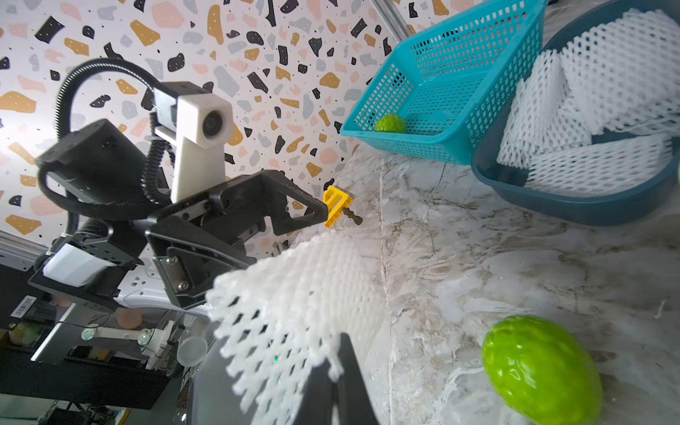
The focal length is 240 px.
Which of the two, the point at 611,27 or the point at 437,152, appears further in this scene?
the point at 437,152

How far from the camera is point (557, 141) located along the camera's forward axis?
0.899 ft

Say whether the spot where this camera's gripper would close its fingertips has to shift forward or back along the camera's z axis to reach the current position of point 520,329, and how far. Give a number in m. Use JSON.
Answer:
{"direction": "forward", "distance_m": 0.099}

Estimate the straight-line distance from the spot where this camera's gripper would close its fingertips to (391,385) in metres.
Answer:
0.279

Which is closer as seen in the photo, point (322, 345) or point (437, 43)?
point (322, 345)

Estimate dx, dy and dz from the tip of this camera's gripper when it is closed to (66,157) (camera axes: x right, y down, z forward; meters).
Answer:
(-0.197, -0.087, 0.078)

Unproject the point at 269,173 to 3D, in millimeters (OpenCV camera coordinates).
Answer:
(-67, -36, 241)

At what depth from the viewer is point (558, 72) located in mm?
274

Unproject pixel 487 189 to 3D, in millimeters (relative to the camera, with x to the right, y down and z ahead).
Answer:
(221, -29, 345)

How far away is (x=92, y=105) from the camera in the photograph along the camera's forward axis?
54.9 cm

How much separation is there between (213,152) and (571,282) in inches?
13.79

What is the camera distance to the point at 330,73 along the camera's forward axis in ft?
2.325

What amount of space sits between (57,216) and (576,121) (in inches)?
39.45

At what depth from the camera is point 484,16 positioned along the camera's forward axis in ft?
1.309

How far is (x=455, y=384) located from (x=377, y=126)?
17.80 inches

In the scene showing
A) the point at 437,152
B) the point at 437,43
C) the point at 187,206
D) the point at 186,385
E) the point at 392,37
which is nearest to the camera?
the point at 187,206

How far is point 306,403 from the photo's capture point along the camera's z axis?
62 mm

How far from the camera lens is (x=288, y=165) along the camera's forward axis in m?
0.746

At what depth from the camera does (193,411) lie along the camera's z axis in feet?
2.210

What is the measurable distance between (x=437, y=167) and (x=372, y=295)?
0.371 meters

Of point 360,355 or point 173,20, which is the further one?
point 173,20

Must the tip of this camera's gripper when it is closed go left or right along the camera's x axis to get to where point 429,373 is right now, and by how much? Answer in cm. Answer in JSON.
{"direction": "right", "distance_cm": 11.2}

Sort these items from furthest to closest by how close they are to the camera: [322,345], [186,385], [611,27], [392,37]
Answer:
[186,385] → [392,37] → [611,27] → [322,345]

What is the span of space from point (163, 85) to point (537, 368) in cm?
32.6

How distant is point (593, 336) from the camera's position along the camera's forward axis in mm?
207

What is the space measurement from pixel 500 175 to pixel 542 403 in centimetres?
23.8

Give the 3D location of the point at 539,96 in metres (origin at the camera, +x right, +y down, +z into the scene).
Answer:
(0.236, -0.123, 0.274)
